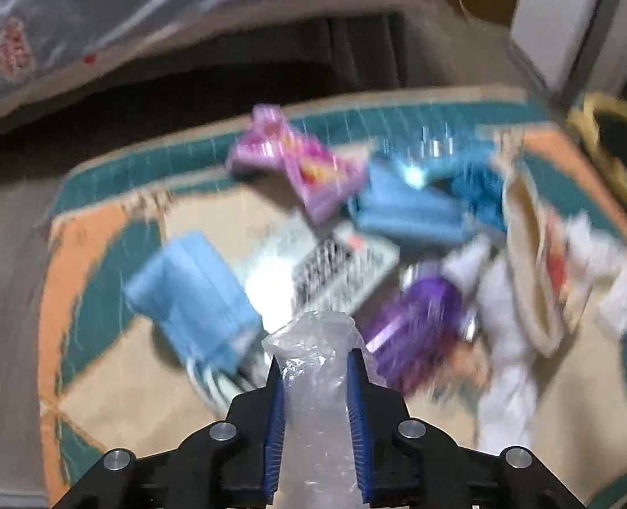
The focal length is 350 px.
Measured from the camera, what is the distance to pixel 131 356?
0.619 feet

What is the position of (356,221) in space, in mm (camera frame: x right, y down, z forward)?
(26, -20, 211)

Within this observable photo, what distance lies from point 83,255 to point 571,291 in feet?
1.125

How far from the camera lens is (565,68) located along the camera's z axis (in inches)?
25.63

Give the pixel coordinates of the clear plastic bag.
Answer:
(319, 449)

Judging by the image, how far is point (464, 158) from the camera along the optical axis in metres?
0.247

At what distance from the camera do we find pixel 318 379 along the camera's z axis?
0.113m

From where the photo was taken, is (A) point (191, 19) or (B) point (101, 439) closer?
(B) point (101, 439)

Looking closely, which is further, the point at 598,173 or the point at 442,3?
the point at 442,3

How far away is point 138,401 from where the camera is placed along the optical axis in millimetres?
173

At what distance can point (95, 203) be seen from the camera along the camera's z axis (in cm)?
25.8

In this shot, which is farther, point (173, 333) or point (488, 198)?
point (488, 198)

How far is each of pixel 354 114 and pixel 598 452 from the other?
1.090ft

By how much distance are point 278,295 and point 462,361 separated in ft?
0.374

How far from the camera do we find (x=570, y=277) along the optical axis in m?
0.177

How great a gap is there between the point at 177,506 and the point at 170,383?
14.7 cm

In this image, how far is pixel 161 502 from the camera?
57 mm

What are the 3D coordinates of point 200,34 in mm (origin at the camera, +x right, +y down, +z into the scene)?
(-173, -340, 444)
